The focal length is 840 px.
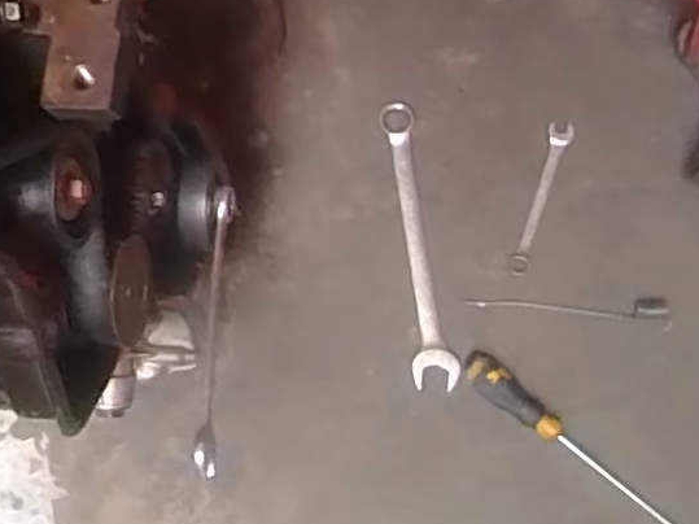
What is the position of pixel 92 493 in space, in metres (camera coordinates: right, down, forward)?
(-0.240, 0.217, 0.788)

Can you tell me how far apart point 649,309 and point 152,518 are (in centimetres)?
51.1

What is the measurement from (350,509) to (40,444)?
11.77 inches

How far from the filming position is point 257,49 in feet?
2.809

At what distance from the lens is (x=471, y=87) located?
0.853 meters

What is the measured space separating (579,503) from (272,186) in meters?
0.422

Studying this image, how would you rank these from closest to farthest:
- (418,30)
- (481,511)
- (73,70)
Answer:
(73,70)
(481,511)
(418,30)

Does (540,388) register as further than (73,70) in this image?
Yes

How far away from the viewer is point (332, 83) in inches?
33.99

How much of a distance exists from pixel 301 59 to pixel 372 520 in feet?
1.524

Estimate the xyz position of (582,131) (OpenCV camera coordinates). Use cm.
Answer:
(23.6, -13.2, 84.2)

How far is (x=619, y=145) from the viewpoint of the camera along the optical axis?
840 mm

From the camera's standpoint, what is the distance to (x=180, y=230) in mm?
593

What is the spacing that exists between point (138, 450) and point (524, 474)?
365 mm

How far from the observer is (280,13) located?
855 millimetres

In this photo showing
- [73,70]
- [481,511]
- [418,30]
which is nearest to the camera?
[73,70]

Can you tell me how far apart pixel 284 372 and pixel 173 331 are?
209 millimetres

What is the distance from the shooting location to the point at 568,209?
0.825 m

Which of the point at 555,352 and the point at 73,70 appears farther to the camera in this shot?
the point at 555,352

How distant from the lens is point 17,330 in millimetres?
431

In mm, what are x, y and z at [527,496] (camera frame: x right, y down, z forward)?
(164, 217, 767)

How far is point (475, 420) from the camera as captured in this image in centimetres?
78.2
